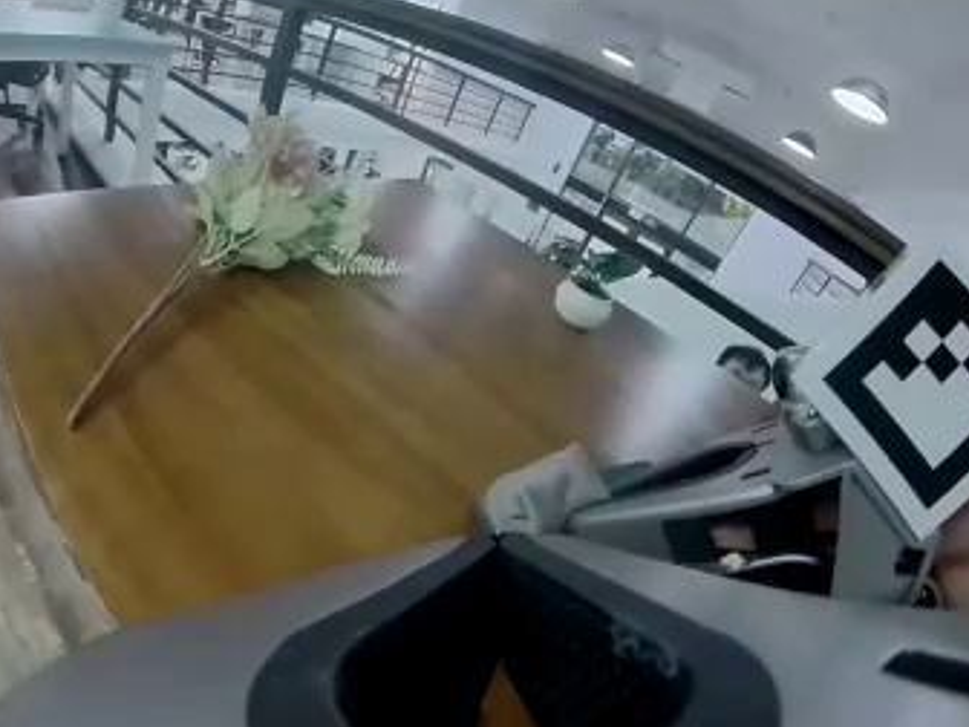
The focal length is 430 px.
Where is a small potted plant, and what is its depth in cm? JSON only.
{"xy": [583, 301], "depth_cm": 43.8}
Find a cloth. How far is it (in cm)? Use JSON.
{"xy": [532, 500], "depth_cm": 20.2}
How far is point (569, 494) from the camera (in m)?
0.199
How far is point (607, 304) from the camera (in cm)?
44.8
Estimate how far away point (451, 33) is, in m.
0.698
